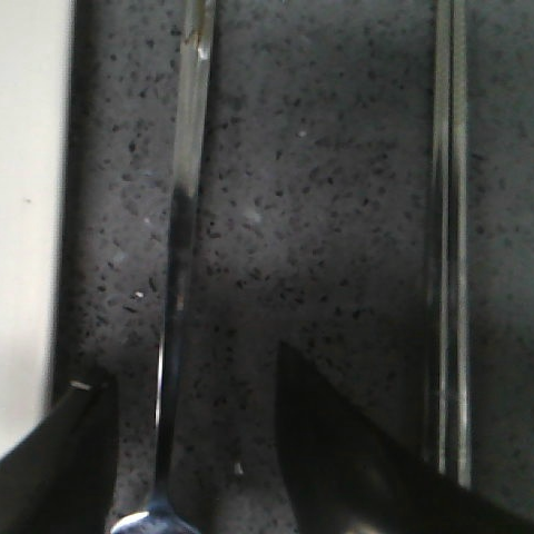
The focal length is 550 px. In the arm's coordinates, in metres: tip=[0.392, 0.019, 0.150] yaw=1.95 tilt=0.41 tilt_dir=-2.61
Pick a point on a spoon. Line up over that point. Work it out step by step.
Spoon: pixel (156, 517)
Going straight down, the gripper lands at: (209, 377)
Gap right in the image: about -0.016 m
Gap up in the image: about -0.037 m
Image right, in the arm's axes = (cos(yaw), sin(yaw)) = (cos(1.95), sin(1.95)) = (-0.370, 0.929)
Image up, in the arm's axes = (-sin(yaw), cos(yaw)) = (-0.929, -0.370)
Move = gap right * image right + gap up * image up = -0.016 * (-0.370, 0.929) + (-0.037) * (-0.929, -0.370) = (0.040, -0.001) m
Goal = tip + move = (0.392, 0.019) + (0.040, -0.001) = (0.432, 0.018) m
Distance to move = sqrt(0.040^2 + (-0.001)^2) = 0.040 m
Lined up already (within 0.02 m)? 0.040 >= 0.02, so no
